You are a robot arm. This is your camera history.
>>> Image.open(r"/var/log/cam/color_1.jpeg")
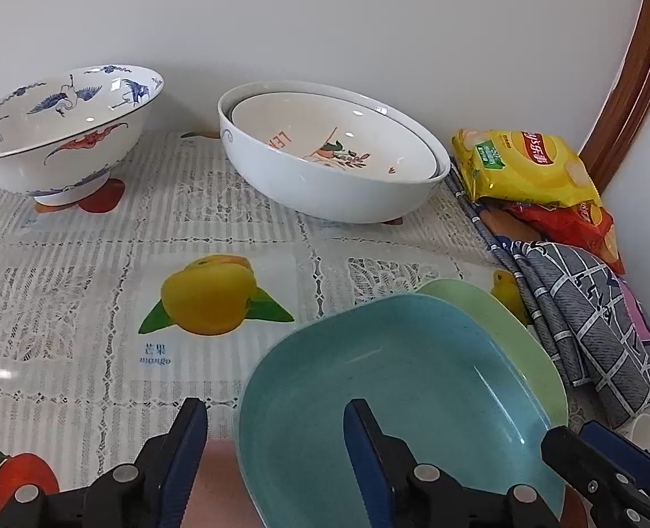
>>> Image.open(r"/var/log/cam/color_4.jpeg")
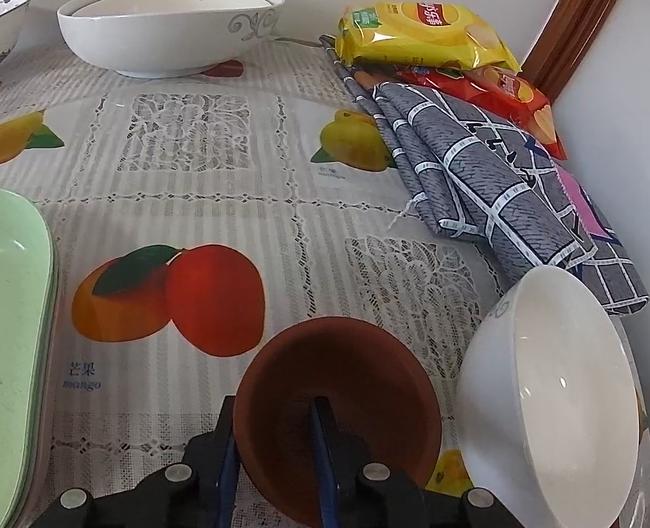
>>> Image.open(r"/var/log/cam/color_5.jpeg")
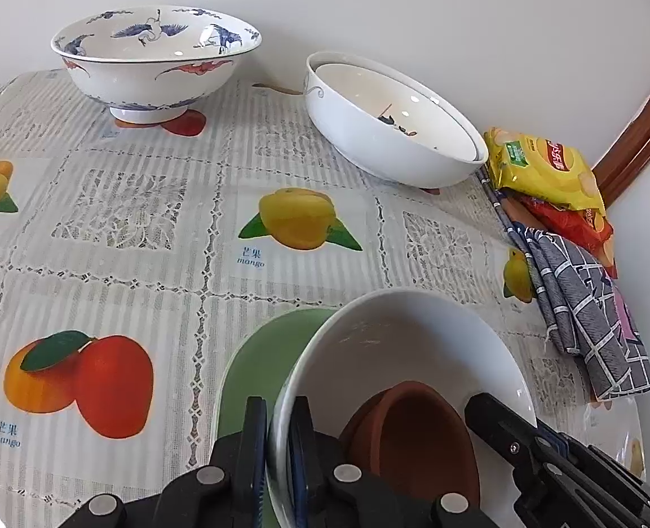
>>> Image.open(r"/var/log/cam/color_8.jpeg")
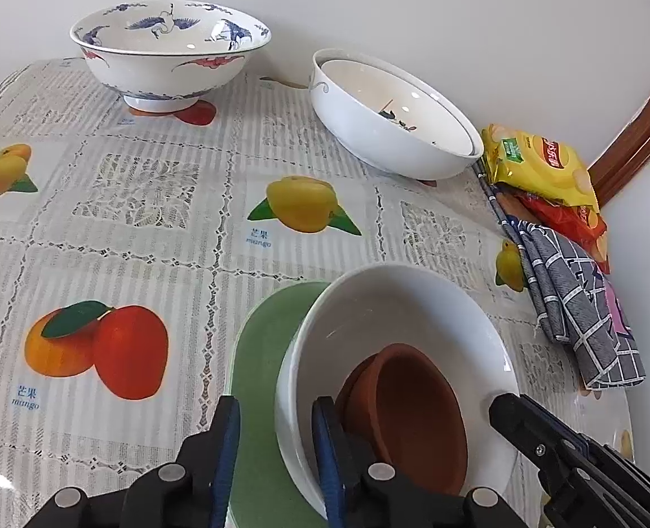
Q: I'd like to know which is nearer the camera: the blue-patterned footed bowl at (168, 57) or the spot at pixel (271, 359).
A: The spot at pixel (271, 359).
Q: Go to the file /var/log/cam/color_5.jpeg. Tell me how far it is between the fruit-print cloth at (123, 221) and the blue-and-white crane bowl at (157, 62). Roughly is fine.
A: 11 cm.
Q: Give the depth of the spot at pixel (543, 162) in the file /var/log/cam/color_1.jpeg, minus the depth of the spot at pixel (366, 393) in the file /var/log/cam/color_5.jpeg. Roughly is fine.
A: 19 cm.
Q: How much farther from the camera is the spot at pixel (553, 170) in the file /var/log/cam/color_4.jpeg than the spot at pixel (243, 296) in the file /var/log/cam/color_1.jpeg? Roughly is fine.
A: 6 cm.
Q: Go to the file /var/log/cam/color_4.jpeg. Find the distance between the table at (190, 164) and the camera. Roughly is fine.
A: 18 cm.
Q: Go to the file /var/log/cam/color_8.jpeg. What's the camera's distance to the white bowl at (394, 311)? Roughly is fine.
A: 16 cm.
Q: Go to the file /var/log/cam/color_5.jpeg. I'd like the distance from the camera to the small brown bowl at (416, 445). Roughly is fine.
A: 12 cm.
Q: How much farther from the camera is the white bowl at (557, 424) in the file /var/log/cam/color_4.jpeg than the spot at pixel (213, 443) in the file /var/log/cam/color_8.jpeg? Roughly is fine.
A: 7 cm.
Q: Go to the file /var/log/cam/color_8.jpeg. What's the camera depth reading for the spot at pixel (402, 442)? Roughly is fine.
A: 13 cm.
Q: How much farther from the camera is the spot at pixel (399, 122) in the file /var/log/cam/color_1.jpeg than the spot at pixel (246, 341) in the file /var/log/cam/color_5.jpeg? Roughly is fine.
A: 20 cm.
